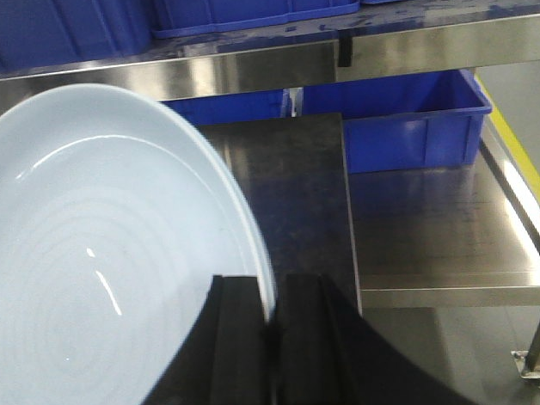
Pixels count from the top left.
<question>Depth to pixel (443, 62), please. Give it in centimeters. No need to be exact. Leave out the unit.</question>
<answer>54</answer>
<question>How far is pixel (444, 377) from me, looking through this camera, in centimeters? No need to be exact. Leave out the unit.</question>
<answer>110</answer>
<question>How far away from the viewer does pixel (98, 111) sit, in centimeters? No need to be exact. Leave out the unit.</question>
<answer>16</answer>
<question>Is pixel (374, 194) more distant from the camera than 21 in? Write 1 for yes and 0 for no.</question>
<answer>1</answer>
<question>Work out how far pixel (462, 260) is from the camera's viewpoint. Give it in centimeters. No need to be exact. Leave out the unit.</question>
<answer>89</answer>
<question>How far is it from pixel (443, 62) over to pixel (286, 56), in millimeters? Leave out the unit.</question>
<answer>197</answer>
